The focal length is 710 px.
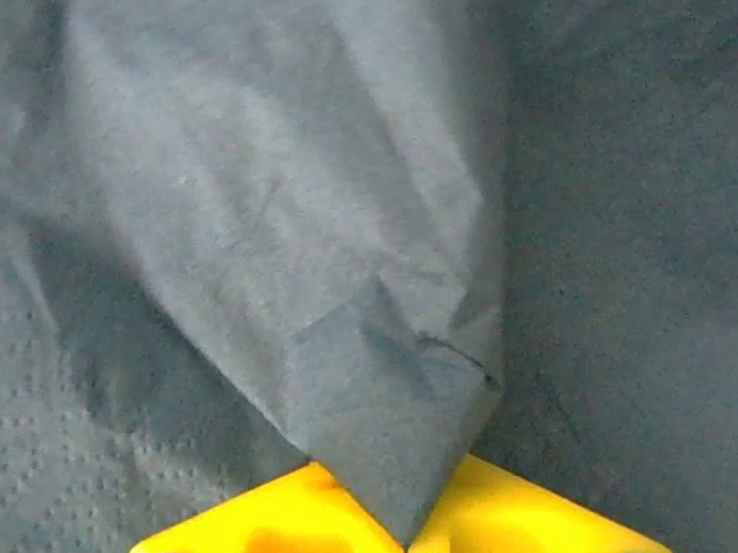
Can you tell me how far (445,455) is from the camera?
0.251 ft

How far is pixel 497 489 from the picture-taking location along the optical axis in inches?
3.06

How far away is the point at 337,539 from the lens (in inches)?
2.87

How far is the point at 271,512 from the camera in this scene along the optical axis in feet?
0.24

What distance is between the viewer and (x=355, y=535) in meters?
0.07

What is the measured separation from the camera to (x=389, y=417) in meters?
0.08

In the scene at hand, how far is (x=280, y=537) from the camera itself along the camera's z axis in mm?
74

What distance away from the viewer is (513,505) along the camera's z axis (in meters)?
0.07

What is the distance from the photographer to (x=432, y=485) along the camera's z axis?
3.01 inches
